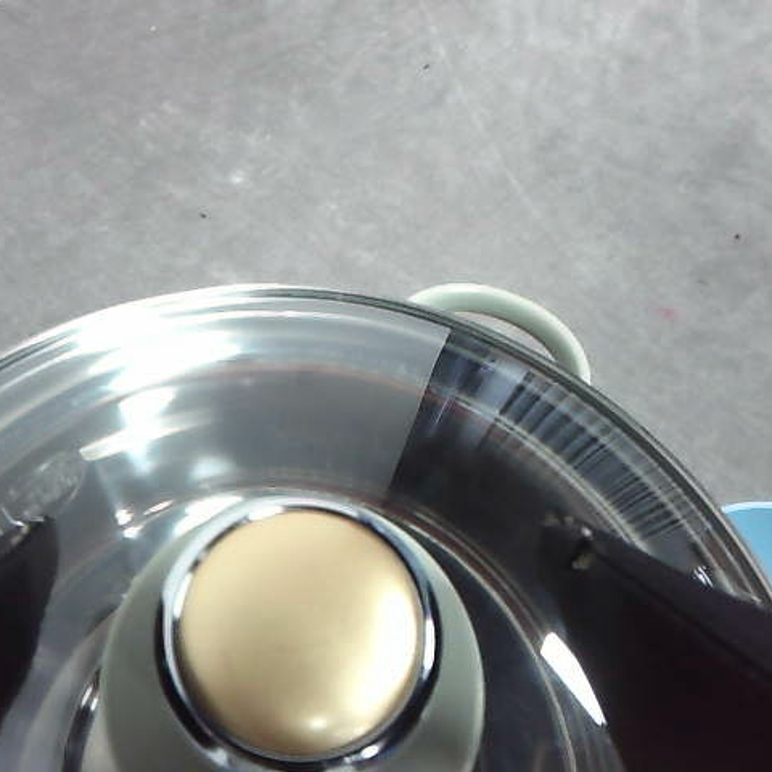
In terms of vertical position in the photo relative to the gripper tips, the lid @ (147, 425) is further up.
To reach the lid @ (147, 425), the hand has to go left.
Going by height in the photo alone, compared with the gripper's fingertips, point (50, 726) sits lower.
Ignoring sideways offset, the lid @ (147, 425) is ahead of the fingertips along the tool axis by 8.6 cm.
